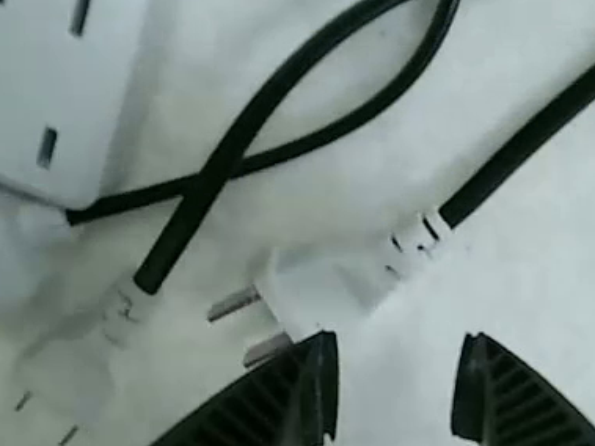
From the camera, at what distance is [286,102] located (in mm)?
138

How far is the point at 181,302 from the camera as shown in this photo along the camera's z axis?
160 mm

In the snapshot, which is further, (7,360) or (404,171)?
(7,360)

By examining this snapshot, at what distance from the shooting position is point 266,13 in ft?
0.432

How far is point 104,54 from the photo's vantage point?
117mm

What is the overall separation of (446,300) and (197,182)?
2.30 inches

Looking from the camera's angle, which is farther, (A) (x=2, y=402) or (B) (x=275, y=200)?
(A) (x=2, y=402)

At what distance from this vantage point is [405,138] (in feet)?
0.452

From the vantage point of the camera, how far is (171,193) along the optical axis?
0.141 m

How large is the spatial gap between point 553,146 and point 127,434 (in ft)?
0.400

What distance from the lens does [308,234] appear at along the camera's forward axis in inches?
5.90

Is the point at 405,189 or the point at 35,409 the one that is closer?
the point at 405,189

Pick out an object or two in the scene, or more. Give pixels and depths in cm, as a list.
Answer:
- white outlet block (47, 36): 11.6 cm

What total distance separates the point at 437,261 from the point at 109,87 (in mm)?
72

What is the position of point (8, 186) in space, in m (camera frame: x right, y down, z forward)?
(-0.049, -0.006, 0.128)

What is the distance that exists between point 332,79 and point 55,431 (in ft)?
0.371

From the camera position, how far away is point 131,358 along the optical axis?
0.533ft

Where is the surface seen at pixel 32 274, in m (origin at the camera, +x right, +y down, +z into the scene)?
(-0.047, 0.009, 0.133)
